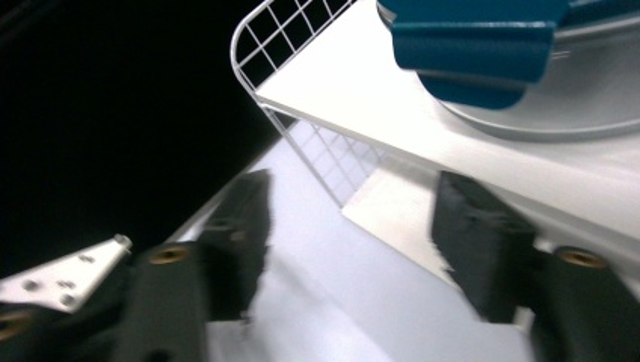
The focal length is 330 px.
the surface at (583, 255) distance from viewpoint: 2.6 in.
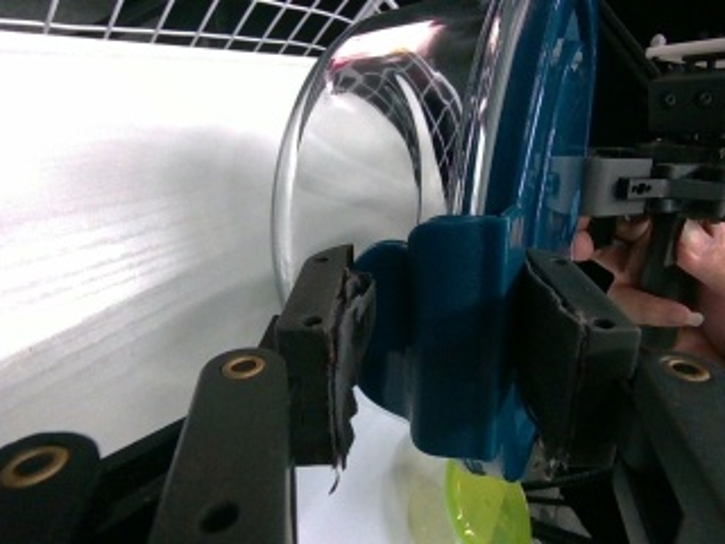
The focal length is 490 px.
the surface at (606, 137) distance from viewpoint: 40.6 in.
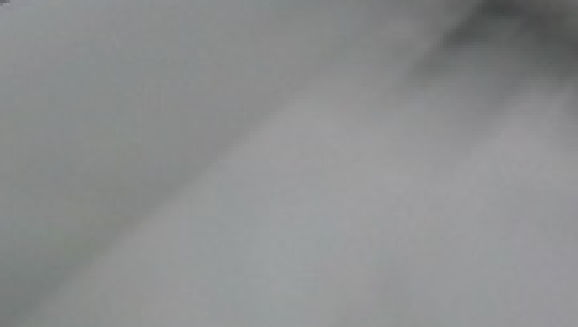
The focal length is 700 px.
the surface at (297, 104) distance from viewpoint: 9.2 in.
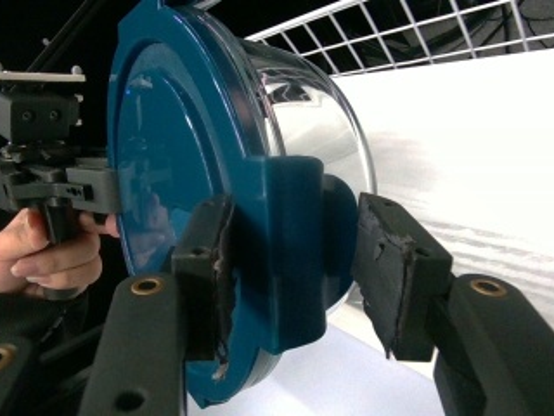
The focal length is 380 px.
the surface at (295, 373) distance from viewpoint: 15.9 in.
